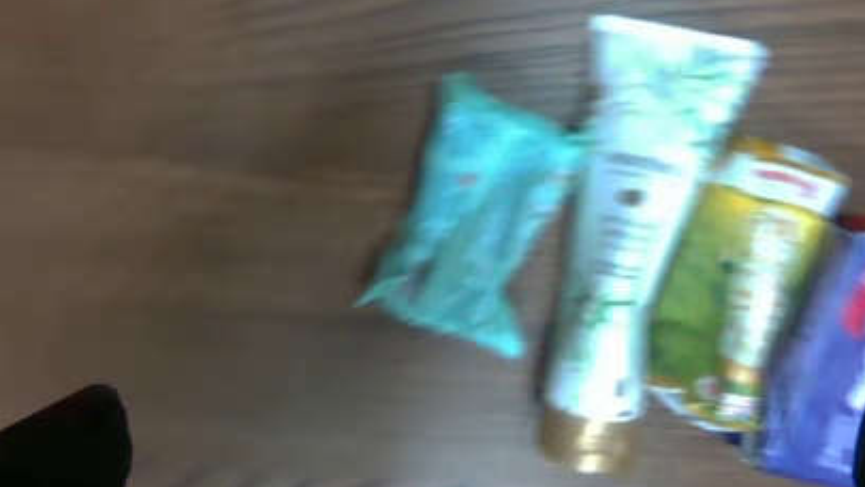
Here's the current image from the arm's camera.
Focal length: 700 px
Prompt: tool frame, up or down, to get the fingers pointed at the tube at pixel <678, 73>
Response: down

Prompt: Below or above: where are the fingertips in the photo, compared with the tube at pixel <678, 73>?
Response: below

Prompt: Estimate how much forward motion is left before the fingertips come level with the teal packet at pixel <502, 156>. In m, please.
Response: 0.219 metres

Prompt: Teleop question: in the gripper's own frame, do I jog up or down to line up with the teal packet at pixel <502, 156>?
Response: down

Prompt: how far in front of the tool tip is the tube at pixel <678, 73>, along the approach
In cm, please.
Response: 24.1 centimetres

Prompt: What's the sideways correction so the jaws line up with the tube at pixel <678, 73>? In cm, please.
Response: right: 9.2 centimetres

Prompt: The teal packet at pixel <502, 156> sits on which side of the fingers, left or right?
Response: right

